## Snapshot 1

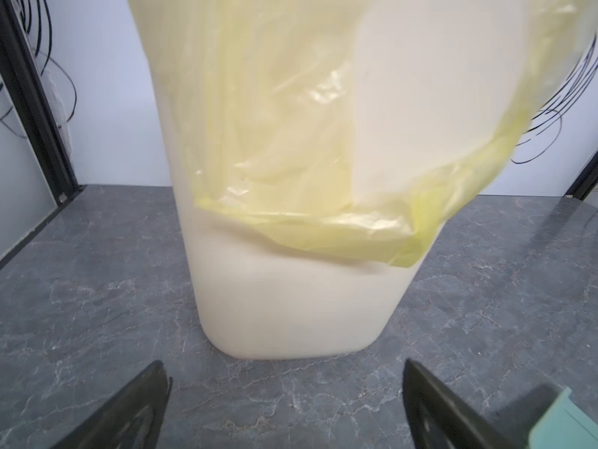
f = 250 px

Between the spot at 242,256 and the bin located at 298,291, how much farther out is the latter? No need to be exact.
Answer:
The camera's distance to the bin located at 298,291 is greater than its distance to the spot at 242,256 by 2 centimetres.
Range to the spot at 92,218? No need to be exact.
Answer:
The spot at 92,218 lies at roughly 35 centimetres from the camera.
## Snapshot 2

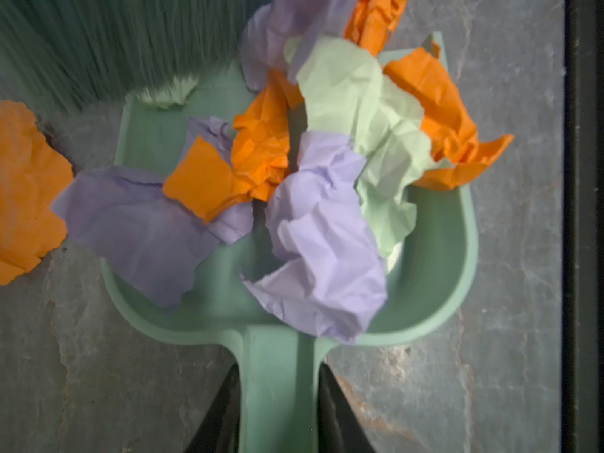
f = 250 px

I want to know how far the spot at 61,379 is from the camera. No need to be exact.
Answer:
The distance between the camera and the spot at 61,379 comes out to 11 centimetres.
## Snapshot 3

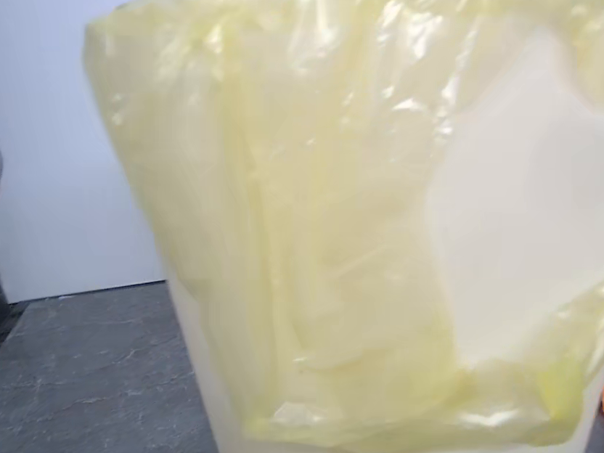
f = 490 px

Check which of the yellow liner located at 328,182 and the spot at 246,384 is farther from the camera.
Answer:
For the yellow liner located at 328,182 versus the spot at 246,384, the deeper object is the spot at 246,384.
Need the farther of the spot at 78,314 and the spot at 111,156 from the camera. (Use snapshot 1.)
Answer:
Seen from the camera, of the spot at 78,314 and the spot at 111,156 the further one is the spot at 111,156.
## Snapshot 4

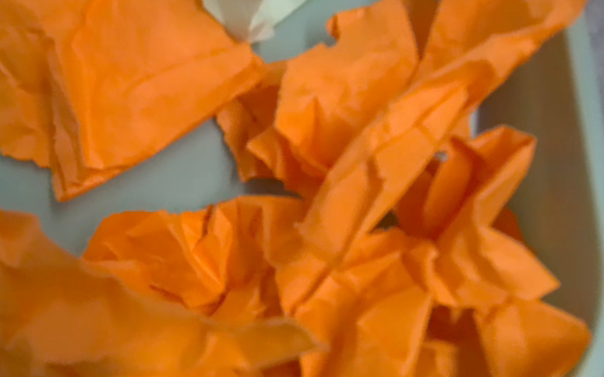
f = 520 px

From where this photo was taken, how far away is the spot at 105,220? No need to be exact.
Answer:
From where the picture was taken, the spot at 105,220 is about 11 centimetres away.
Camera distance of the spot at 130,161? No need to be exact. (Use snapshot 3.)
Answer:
The spot at 130,161 appears at a camera distance of 13 centimetres.
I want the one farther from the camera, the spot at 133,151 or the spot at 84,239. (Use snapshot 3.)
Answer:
Between the spot at 133,151 and the spot at 84,239, the more distant from the lens is the spot at 84,239.
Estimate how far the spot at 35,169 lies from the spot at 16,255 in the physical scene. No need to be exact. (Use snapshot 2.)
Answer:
From the spot at 16,255 to the spot at 35,169 it is 4 centimetres.
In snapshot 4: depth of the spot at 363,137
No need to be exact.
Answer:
The camera sees the spot at 363,137 at a depth of 9 centimetres.
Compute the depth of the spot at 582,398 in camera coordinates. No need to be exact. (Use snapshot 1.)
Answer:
The camera depth at the spot at 582,398 is 24 centimetres.
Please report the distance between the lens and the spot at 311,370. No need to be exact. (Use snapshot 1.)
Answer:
Along the camera's viewing axis, the spot at 311,370 is 22 centimetres out.
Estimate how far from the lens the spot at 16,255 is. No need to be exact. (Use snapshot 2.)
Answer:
The estimated depth of the spot at 16,255 from the camera is 11 centimetres.
